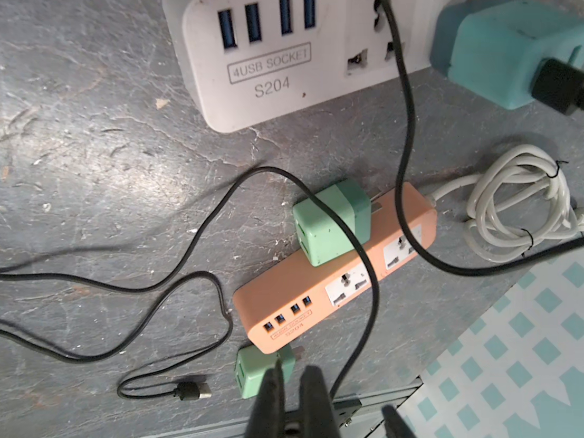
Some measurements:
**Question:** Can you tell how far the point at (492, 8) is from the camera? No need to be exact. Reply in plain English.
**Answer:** The point at (492, 8) appears at a camera distance of 0.14 m.

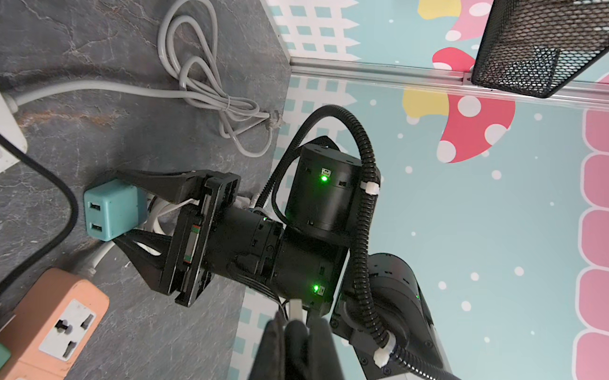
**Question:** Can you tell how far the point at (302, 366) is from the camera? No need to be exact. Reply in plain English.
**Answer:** The point at (302, 366) appears at a camera distance of 0.08 m.

